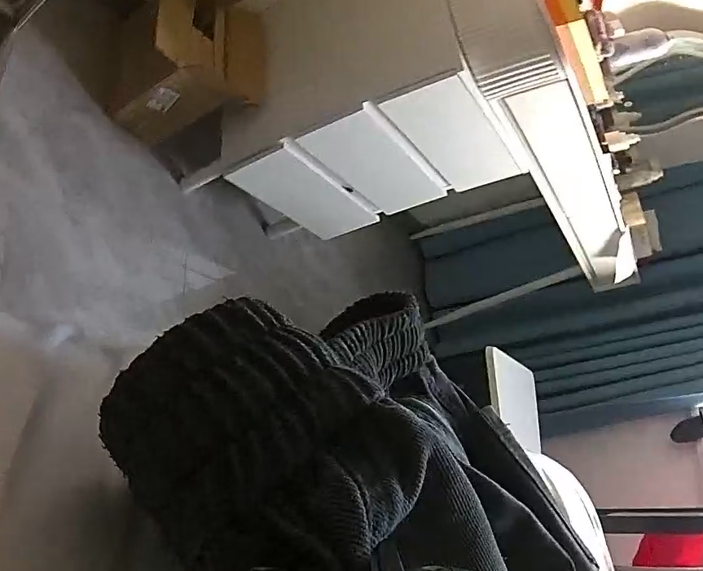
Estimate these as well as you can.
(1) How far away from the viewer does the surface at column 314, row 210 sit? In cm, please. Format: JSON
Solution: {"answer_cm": 130.6}
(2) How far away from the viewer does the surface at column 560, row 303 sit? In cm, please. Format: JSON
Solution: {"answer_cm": 195.5}
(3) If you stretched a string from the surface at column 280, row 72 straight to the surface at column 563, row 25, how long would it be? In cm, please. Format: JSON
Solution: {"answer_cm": 54.1}
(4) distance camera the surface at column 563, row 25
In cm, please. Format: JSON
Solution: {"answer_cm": 90.6}
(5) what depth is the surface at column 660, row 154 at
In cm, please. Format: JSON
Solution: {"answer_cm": 181.0}
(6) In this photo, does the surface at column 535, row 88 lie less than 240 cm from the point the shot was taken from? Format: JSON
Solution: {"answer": true}
